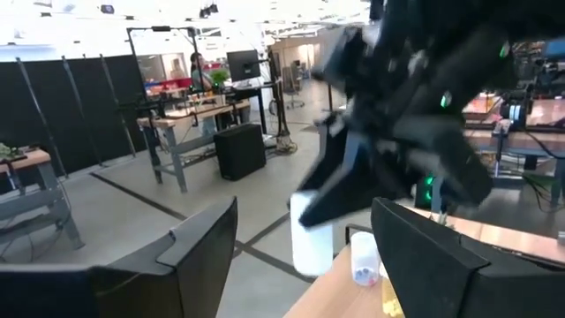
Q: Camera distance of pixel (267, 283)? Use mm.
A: 1768 millimeters.
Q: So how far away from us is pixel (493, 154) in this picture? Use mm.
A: The camera is 1373 millimeters from pixel (493, 154).
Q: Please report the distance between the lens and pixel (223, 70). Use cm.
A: I'd estimate 371 centimeters.
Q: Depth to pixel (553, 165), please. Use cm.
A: Looks like 219 centimeters.
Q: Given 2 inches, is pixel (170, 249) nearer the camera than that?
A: no
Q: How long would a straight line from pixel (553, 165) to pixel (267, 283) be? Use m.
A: approx 2.35 meters
